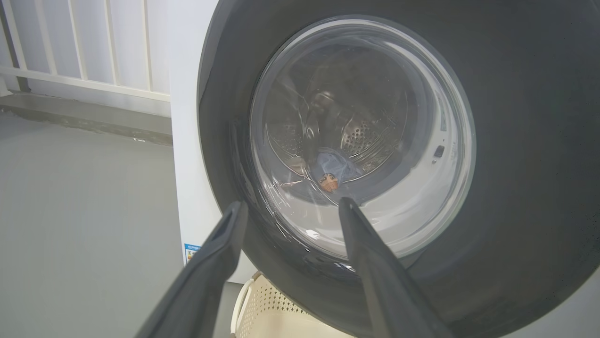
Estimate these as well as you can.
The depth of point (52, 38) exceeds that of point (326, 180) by 14.8 in.
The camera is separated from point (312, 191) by 18.8 in.
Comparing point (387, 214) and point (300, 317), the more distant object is point (300, 317).
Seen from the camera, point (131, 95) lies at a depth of 40.2 in.
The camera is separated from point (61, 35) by 34.4 in.
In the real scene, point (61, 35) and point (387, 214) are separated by 55.4 in, point to point.
